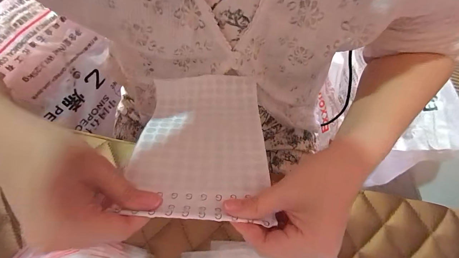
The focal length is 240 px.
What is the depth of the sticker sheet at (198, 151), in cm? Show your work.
Endpoints: (125, 167), (268, 166)
Real size ≈ 14.3 cm
Size in the image = √((268 − 125)² + (167 − 166)²) = 143 px
Depth = focal length × real size ÷ size in the image = 240 × 14.3 ÷ 143 = 24.0 cm
